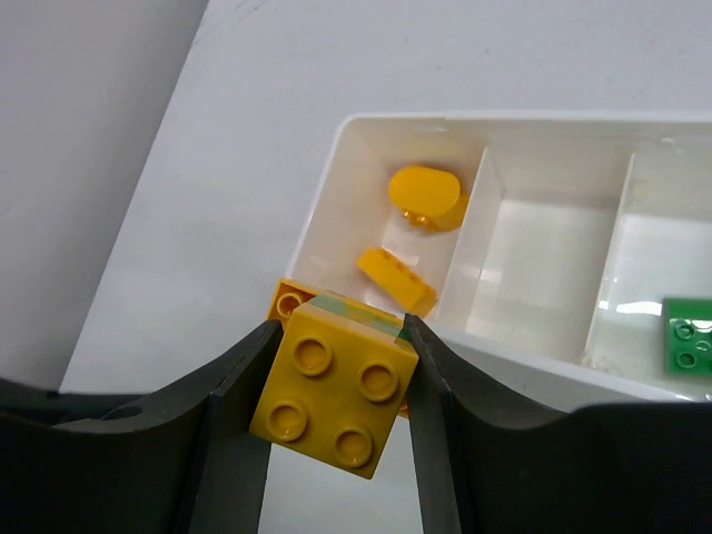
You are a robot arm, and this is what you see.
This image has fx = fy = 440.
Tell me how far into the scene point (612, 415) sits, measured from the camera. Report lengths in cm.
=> 3.3 cm
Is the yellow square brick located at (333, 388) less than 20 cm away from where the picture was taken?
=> yep
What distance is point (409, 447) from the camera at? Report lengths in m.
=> 0.328 m
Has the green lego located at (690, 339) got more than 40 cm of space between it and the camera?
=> nope
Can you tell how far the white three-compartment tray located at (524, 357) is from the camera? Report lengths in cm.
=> 22.0 cm
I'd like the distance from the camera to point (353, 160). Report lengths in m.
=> 0.341 m
